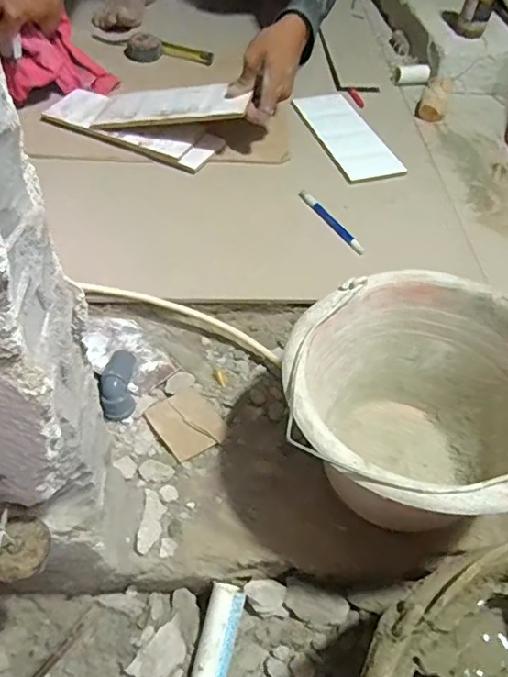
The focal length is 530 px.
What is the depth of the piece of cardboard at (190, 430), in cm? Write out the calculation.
Edges: (169, 397), (205, 451)
Actual span across the view ≈ 7.1 cm
Span in pixels = √((205 − 169)² + (451 − 397)²) = 65 px
Depth = focal length × actual span / span in pixels = 530 × 7.1 / 65 = 57.9 cm
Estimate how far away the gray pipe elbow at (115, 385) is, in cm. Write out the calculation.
Edges: (118, 350), (116, 421)
Actual span across the view ≈ 7.7 cm
Span in pixels = √((118 − 116)² + (421 − 350)²) = 71 px
Depth = focal length × actual span / span in pixels = 530 × 7.7 / 71 = 57.5 cm
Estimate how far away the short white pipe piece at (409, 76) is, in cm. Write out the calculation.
Edges: (393, 76), (430, 74)
Actual span across the view ≈ 7.1 cm
Span in pixels = √((430 − 393)² + (76 − 74)²) = 37 px
Depth = focal length × actual span / span in pixels = 530 × 7.1 / 37 = 101.7 cm
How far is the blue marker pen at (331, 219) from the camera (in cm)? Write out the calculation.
Edges: (300, 191), (363, 253)
Actual span across the view ≈ 12.4 cm
Span in pixels = √((363 − 300)² + (253 − 191)²) = 88 px
Depth = focal length × actual span / span in pixels = 530 × 12.4 / 88 = 74.7 cm
